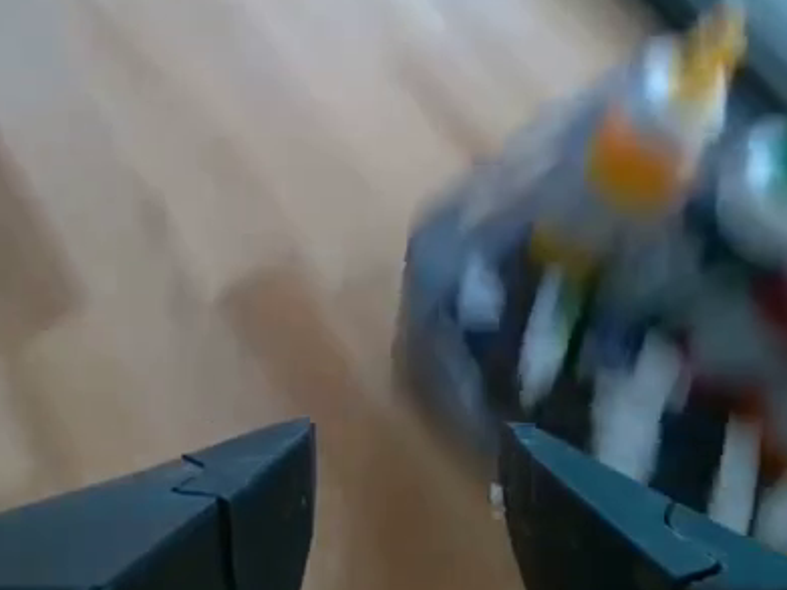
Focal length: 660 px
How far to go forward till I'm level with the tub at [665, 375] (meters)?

0.137 m

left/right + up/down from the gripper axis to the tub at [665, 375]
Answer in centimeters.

right 11.1 cm / down 4.9 cm

